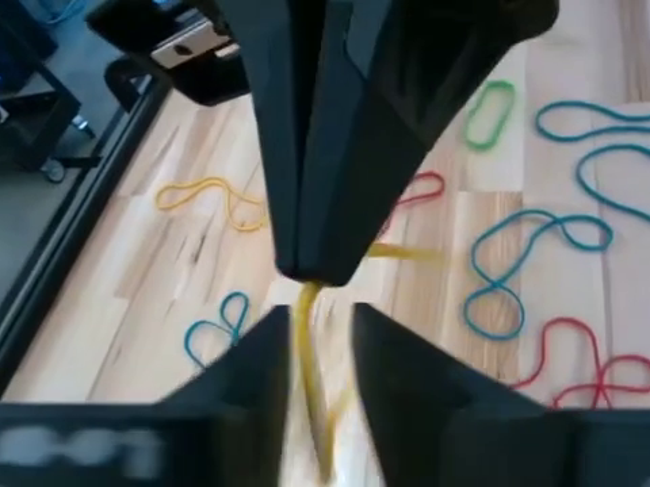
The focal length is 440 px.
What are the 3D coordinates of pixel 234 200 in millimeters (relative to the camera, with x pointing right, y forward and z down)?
(-85, 406, -40)

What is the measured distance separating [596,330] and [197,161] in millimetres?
373

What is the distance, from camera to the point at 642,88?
345 mm

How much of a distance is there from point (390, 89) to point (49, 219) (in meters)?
2.273

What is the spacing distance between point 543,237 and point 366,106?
10.41 inches

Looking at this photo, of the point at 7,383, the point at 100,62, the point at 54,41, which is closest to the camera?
the point at 7,383

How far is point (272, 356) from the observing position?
7.5cm

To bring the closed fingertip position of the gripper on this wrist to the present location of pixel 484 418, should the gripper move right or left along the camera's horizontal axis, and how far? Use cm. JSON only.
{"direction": "right", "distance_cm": 2.0}

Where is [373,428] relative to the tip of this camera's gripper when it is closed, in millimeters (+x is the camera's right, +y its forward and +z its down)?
(10, -21, 17)

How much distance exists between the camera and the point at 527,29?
10.5 centimetres

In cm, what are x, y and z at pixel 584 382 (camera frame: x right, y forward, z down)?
(14.1, 25.1, 7.6)

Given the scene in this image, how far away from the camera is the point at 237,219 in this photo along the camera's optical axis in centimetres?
39.2

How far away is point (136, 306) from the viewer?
37.1cm

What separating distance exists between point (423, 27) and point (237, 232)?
1.024ft

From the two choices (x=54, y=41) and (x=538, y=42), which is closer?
(x=538, y=42)

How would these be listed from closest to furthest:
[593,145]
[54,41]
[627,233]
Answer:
1. [627,233]
2. [593,145]
3. [54,41]

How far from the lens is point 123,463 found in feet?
0.111

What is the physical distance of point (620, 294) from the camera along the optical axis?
10.67 inches

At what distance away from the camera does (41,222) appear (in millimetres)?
1946

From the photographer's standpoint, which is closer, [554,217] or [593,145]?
[554,217]

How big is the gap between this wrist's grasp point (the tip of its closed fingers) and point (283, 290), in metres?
0.231

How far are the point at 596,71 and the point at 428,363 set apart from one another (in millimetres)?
385

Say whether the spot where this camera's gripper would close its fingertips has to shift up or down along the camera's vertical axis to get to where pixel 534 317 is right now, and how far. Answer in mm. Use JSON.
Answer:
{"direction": "down", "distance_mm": 25}

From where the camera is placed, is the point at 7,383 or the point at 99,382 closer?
the point at 99,382

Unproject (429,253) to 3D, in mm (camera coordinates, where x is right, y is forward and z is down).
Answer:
(74, 320, 7)

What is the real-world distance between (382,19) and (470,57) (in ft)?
0.114

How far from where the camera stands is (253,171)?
1.375 feet
